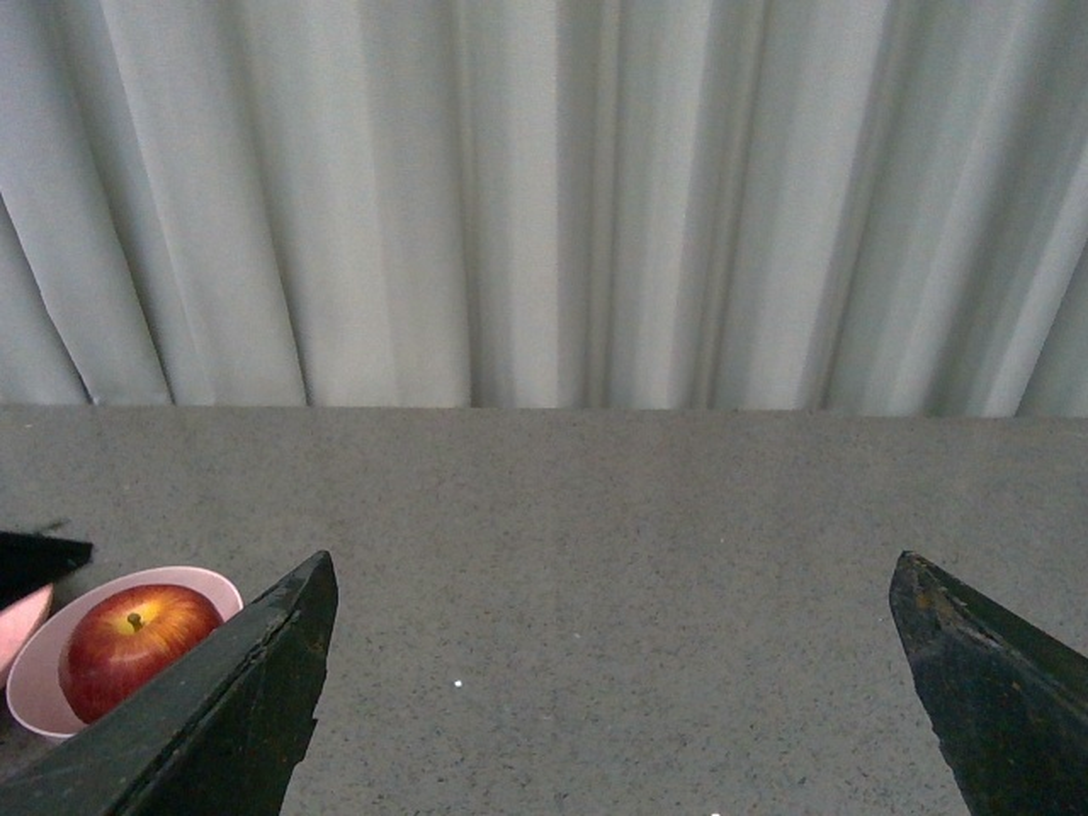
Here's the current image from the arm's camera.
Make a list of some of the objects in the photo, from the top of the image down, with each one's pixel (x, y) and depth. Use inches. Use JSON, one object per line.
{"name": "red apple", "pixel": [124, 640], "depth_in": 13.5}
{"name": "pink bowl", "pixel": [36, 699], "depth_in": 14.8}

